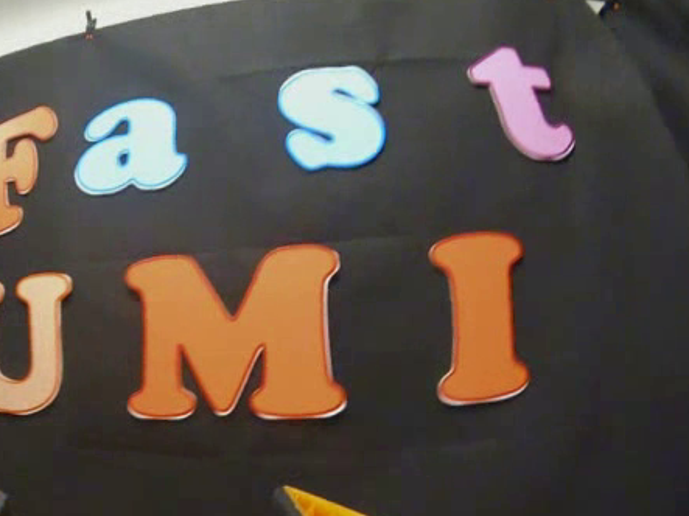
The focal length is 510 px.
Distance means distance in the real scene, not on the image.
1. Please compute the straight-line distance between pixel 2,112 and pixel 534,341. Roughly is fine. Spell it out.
One thousand two hundred fifty-six millimetres
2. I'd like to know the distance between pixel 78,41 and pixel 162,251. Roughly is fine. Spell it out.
Seven hundred five millimetres
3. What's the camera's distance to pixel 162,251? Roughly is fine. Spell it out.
Eight hundred fifty-seven millimetres
